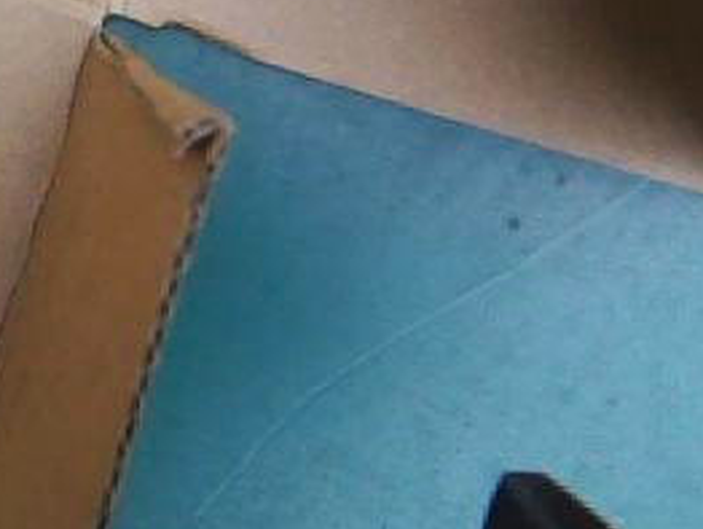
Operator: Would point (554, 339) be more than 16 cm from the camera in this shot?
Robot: Yes.
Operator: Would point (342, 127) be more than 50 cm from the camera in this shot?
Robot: No.
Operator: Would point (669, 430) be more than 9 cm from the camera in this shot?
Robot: Yes.
